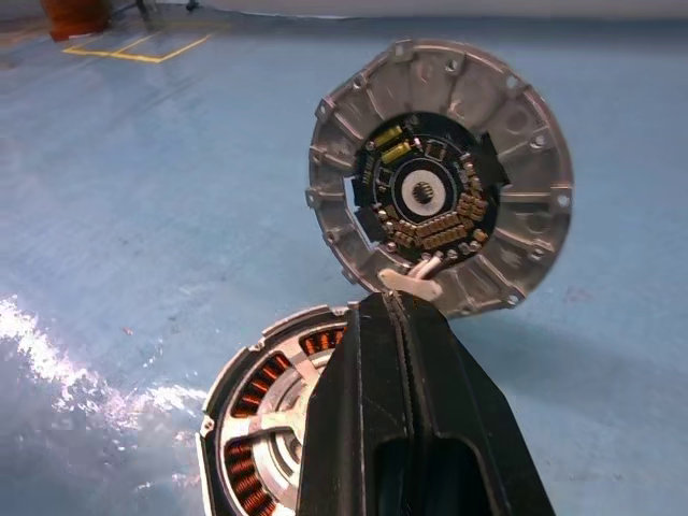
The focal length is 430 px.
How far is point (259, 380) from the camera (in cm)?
16.3
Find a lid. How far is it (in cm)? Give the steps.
Location: (441, 190)
Opposite edges: (310, 156), (571, 198)
Size in pixels = √((571 − 310)² + (198 − 156)²) = 264 px
True size ≈ 9.0 cm
Depth = focal length × true size / size in pixels = 430 × 9.0 / 264 = 14.7 cm
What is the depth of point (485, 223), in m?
0.139
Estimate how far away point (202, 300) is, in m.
0.242
